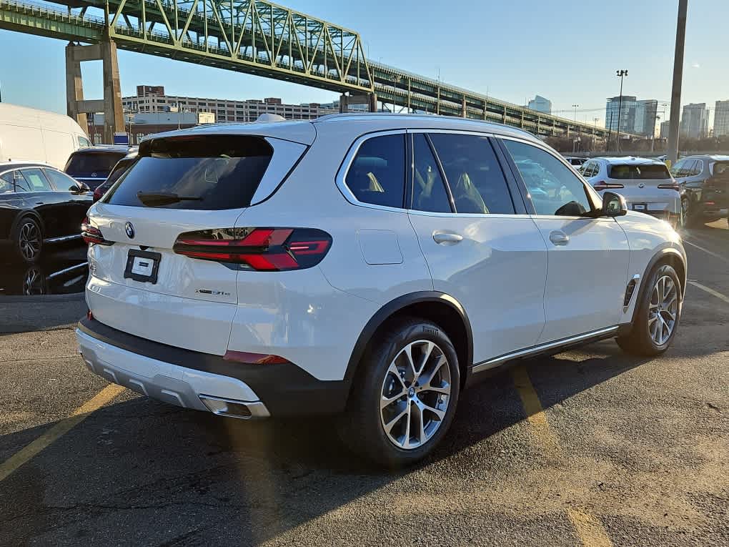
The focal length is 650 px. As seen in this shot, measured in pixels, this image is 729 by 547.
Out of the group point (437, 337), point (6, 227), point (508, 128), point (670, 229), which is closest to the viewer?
point (437, 337)

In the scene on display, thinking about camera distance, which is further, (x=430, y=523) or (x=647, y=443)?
(x=647, y=443)

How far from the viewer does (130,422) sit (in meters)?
3.95

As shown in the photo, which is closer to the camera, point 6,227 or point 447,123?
point 447,123

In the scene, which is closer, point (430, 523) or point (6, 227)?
point (430, 523)

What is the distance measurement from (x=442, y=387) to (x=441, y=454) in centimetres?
38

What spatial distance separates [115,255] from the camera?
3354 mm

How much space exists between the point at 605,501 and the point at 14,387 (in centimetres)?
391

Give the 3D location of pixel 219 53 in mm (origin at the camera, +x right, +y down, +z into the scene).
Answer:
(-16739, -25377, 75312)

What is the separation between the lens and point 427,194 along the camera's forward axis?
3.51 metres

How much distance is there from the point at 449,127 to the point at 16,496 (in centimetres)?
296

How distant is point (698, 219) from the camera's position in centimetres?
1706

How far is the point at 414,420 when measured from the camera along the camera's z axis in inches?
135

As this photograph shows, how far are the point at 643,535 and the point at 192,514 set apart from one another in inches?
76.7

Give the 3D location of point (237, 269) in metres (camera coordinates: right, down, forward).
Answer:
(-0.55, -0.02, 2.83)

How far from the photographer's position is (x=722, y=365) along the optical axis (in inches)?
203

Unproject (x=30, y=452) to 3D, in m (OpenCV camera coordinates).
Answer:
(-1.81, 0.97, 3.53)

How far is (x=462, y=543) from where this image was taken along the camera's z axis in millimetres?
2686

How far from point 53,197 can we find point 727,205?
49.5 ft

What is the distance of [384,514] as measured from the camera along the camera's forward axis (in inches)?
115

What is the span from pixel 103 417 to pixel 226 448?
957 mm

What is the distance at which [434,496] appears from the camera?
3.09m

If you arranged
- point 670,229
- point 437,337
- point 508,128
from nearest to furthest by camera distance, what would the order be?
point 437,337, point 508,128, point 670,229
